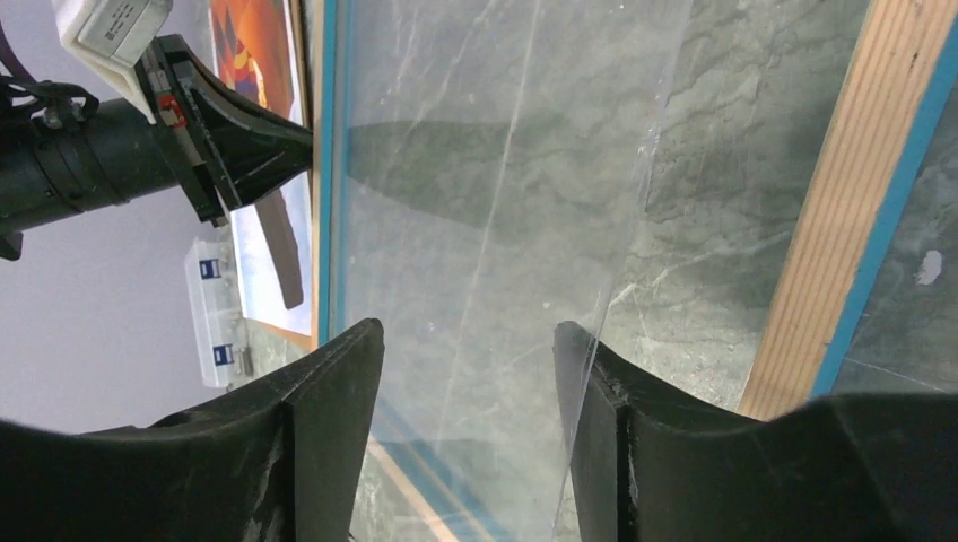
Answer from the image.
Prompt: Lateral offset, tool tip to the small white scrap @ (x=929, y=271)?
Response: Close to 0.112 meters to the right.

